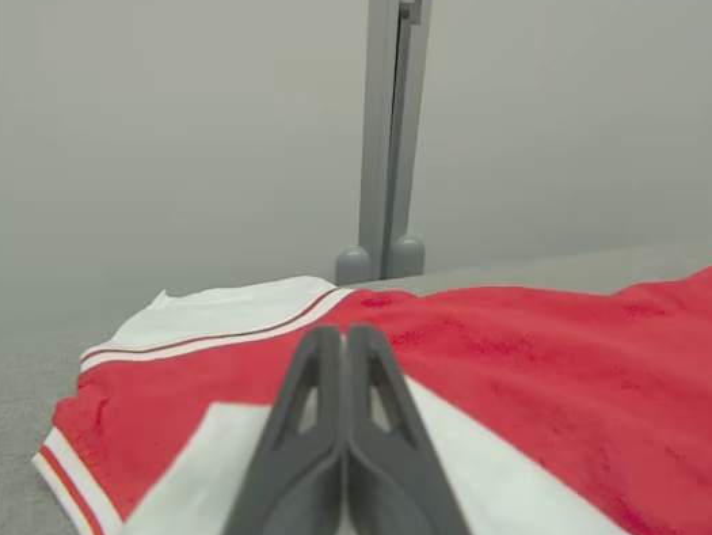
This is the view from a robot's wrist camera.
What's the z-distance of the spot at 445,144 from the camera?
71.4 cm
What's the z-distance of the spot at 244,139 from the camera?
63.4 cm
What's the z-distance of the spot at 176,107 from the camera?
60.3 cm
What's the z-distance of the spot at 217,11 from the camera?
57.6 cm
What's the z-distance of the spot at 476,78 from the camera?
68.9 cm
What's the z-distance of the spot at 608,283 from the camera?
43.5 cm
